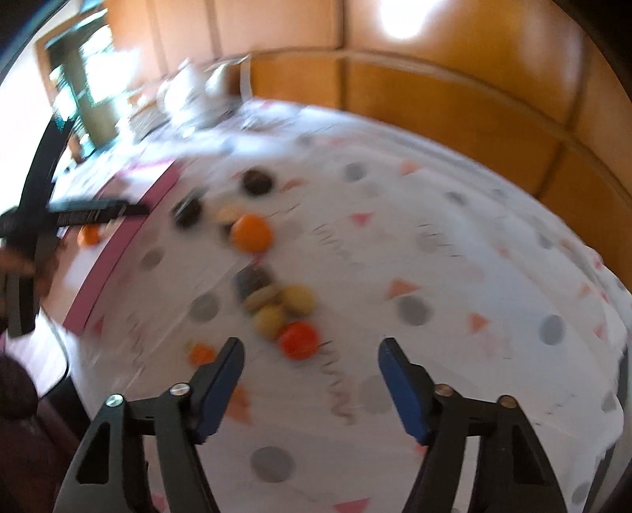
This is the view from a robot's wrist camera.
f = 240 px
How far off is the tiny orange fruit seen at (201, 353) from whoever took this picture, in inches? 6.5 in
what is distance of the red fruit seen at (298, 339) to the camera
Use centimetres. 17.0 cm
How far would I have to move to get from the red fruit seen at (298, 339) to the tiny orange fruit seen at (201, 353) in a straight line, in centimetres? 7.5 cm
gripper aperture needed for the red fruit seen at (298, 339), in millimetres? 31 mm
